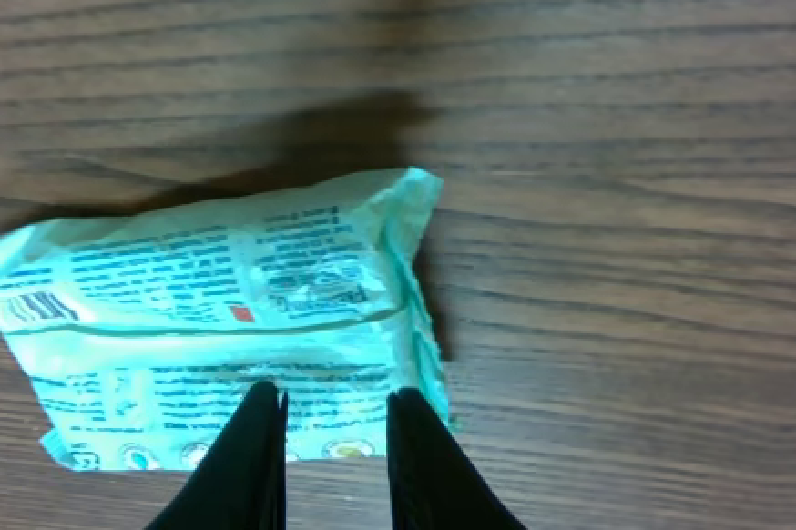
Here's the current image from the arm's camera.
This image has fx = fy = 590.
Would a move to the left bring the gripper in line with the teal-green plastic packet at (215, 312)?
yes
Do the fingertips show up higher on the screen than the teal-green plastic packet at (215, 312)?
no
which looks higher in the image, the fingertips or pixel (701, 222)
pixel (701, 222)
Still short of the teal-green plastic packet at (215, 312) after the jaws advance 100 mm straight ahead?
no
